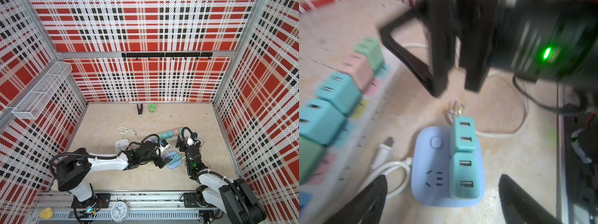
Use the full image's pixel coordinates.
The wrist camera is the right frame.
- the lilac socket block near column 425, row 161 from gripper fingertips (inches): 3.2
